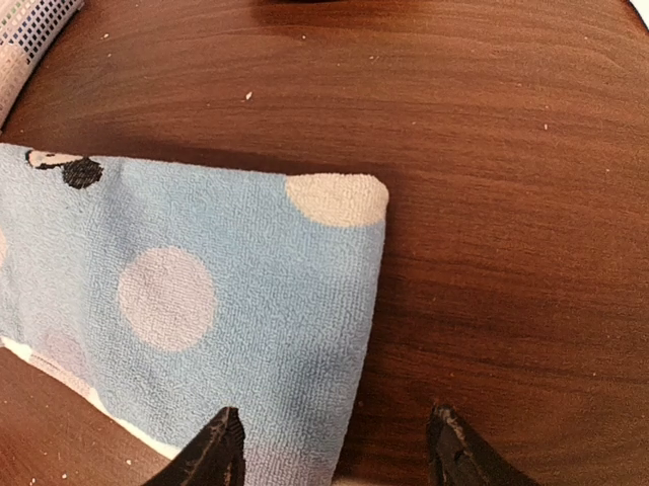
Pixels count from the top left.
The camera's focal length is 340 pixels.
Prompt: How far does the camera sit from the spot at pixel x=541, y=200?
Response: 12.9 cm

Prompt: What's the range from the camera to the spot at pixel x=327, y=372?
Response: 11.2 cm

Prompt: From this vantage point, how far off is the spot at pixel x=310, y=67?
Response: 17.8 cm

